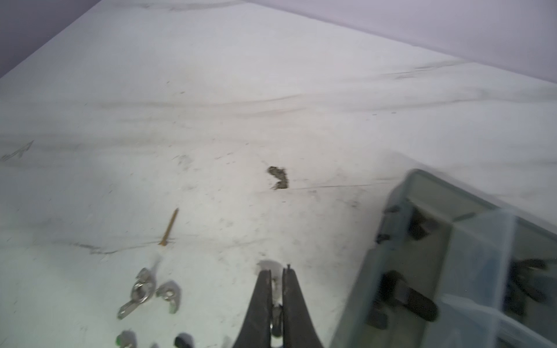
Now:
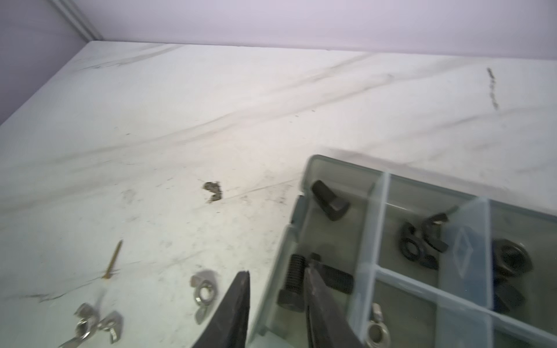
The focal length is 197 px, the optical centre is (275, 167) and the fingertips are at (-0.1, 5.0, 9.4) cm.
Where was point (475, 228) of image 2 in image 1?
out of view
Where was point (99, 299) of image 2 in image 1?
[155, 265]
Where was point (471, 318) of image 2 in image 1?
out of view
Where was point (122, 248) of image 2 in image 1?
[178, 217]
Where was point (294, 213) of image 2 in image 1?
[383, 226]
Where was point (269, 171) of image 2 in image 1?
[342, 169]
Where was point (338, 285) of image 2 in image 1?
[421, 310]
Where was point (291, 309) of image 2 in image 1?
[372, 325]
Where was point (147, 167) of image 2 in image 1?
[205, 135]
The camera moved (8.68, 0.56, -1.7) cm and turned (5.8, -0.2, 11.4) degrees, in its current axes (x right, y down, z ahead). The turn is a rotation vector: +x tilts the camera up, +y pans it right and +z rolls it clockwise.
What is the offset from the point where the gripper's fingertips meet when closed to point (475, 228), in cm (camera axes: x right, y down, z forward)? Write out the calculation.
Same point in image 1: out of view, so can't triangulate
Depth by eye ≈ 14.0 cm
Right of the camera ≈ 14.3 cm
Down from the camera ≈ 4.1 cm
From the fingertips = (right, down, depth) - fingertips = (14.3, 4.1, 14.0) - (-0.1, 5.0, 9.4) = (14.4, -0.9, 4.6) cm
Between the fingers? no
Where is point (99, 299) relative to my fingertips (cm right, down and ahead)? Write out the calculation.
Same point in image 1: (155, 265)
Lens distortion: small
Without the rotation = (155, 265) rotated by (-5.8, 0.2, -11.4) degrees = (173, 315)
Parallax in x = 173 - 99 = 74 px
Pixels from centre = 173 - 275 = -102 px
Depth = (focal length · move right - pixels from centre · move ahead) / parallax = (197 · 8.68 - (-102) · (-1.7)) / 74 = (1709.96 - 173.4) / 74 = 1536.56 / 74 = 20.8 cm
Right of the camera ≈ -18.6 cm
Down from the camera ≈ 13.1 cm
From the fingertips = (right, down, depth) - fingertips = (-18.6, 13.1, 20.8) - (-0.1, 5.0, 9.4) = (-18.5, 8.1, 11.4) cm
Between the fingers? no
